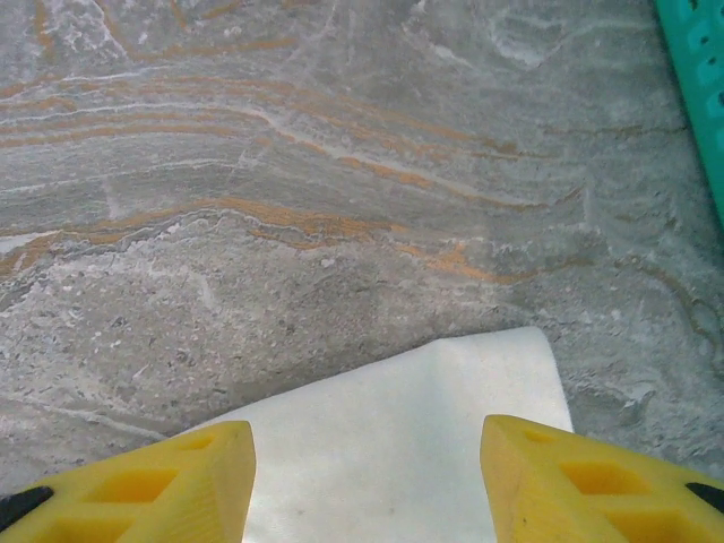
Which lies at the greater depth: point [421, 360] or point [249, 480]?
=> point [421, 360]
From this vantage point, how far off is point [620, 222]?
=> approx. 14.9 centimeters
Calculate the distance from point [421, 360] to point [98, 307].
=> approx. 10.1 centimeters
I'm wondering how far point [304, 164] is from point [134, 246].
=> approx. 5.9 centimeters
